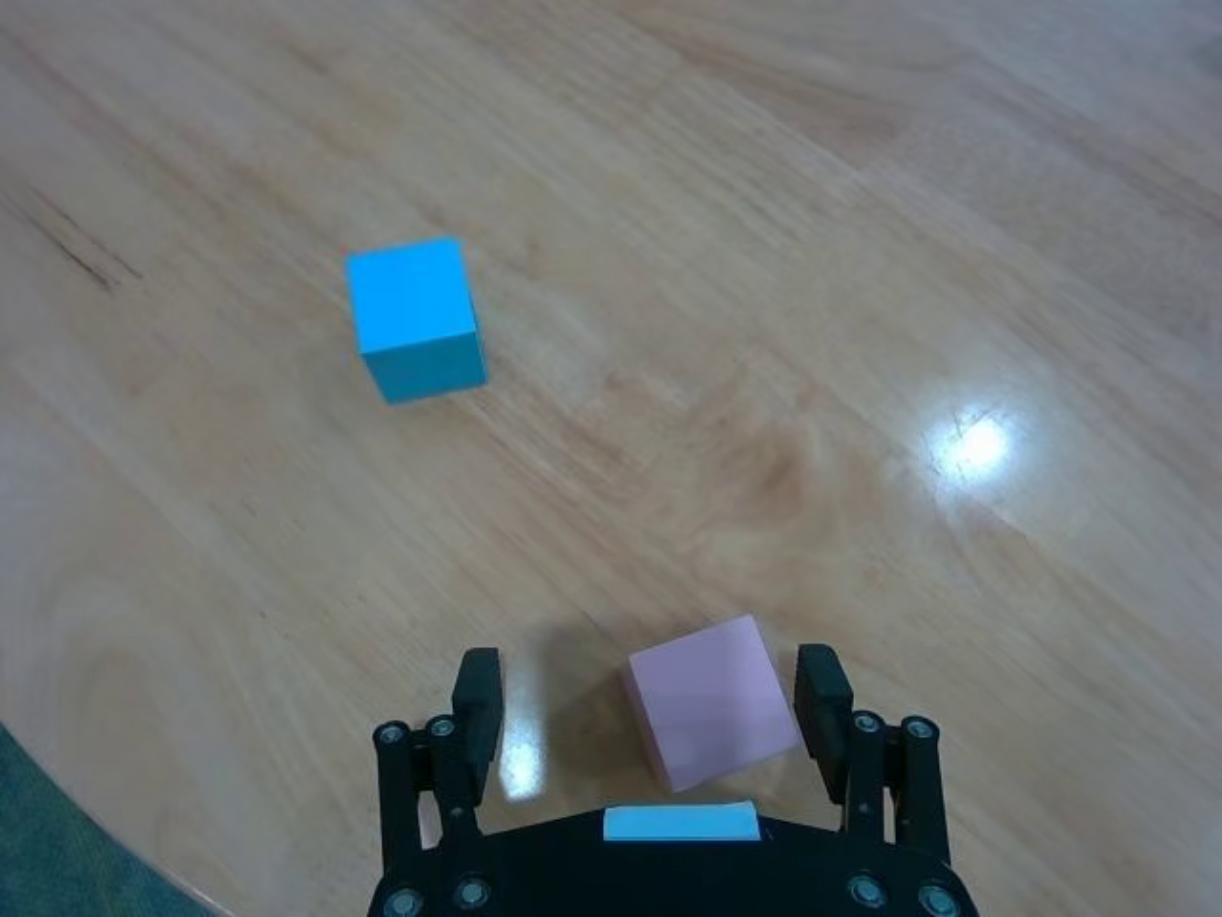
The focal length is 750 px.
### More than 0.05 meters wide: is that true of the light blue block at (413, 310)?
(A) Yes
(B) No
B

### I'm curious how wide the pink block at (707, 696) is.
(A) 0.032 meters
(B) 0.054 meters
A

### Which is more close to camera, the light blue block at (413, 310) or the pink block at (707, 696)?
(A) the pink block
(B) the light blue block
A

